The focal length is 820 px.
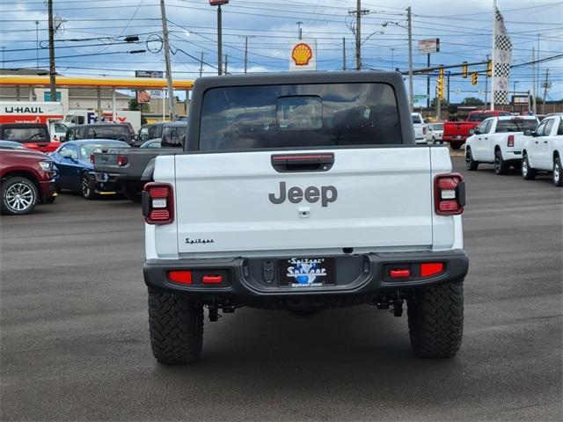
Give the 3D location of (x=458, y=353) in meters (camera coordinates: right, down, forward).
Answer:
(1.31, 1.06, 6.08)

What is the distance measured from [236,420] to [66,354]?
2064mm

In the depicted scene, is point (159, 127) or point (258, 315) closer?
point (258, 315)

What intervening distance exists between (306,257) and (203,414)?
45.3 inches

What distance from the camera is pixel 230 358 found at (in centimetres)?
610

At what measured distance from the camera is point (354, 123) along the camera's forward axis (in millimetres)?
6336

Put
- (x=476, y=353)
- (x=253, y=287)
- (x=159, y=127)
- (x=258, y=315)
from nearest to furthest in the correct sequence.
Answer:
(x=253, y=287) → (x=476, y=353) → (x=258, y=315) → (x=159, y=127)

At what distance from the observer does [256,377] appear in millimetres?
5590

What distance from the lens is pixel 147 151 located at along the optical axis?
17125mm

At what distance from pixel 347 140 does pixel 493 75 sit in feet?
162

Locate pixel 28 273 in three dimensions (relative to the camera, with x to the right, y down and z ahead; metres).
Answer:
(-3.08, 0.77, 9.99)

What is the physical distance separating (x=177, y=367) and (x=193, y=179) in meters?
1.48

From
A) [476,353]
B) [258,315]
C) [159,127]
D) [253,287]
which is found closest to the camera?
[253,287]

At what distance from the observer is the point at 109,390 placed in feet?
17.4

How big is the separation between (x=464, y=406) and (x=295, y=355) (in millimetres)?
1592

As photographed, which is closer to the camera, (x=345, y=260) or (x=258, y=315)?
(x=345, y=260)

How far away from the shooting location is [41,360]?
20.0 feet

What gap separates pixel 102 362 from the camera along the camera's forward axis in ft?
19.6

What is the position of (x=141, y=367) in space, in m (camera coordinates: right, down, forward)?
(-1.00, 1.11, 5.84)

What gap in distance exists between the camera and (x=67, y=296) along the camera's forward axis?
852 centimetres

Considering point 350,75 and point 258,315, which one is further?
point 258,315

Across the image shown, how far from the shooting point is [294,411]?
4871 mm

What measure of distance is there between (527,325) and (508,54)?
50.3 metres
